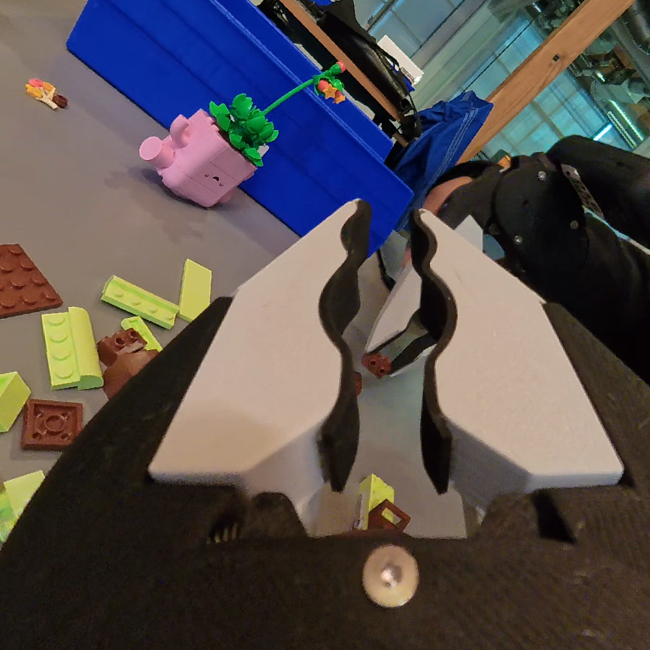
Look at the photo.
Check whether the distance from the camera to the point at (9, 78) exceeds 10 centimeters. yes
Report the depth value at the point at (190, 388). Estimated at 8 centimeters.
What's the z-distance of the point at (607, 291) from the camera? That's 40 centimeters.
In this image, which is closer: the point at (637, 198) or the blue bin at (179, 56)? Going with the point at (637, 198).
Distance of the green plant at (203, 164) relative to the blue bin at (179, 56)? Roughly 11 centimeters.
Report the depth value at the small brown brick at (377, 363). Depth: 29 centimeters.
